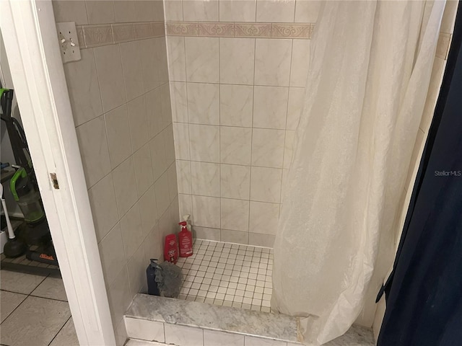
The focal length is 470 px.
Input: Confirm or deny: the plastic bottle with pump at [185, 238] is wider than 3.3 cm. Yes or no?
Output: Yes.
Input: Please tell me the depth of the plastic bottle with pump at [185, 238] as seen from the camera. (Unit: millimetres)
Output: 2352
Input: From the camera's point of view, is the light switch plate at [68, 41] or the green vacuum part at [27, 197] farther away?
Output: green vacuum part
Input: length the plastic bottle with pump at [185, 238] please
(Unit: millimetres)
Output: 208
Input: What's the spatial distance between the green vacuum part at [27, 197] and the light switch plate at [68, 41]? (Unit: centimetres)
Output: 104.4
